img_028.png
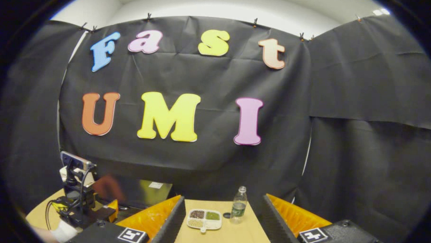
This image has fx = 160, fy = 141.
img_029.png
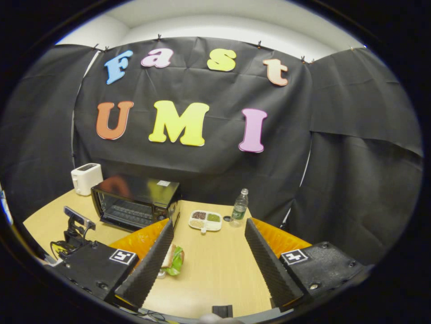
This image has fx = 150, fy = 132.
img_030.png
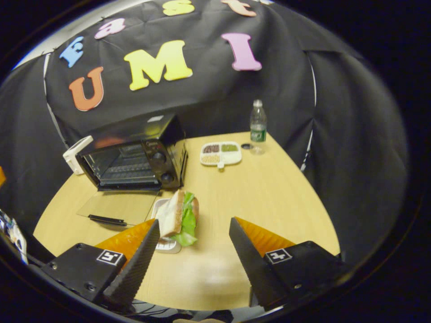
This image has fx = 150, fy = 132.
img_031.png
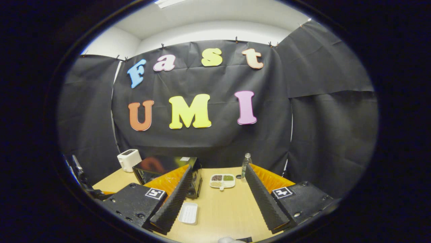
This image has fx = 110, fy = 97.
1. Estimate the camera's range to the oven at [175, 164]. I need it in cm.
Approximately 52 centimetres
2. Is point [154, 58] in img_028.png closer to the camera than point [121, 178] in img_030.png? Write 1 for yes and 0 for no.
0
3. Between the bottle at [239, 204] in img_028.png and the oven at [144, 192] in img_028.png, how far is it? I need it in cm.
Approximately 40 centimetres
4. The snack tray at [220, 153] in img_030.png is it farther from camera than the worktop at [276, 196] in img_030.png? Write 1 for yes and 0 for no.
1
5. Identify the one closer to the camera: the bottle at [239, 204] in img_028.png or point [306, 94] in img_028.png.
The bottle at [239, 204] in img_028.png
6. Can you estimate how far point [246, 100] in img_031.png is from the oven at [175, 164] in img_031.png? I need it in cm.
Approximately 73 centimetres
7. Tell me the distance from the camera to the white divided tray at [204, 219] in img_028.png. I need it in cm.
Approximately 55 centimetres
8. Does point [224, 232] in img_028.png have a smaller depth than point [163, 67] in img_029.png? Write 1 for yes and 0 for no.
1
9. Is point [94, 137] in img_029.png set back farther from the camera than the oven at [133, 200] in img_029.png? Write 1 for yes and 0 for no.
1
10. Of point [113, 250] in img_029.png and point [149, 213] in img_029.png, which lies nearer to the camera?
Point [113, 250] in img_029.png
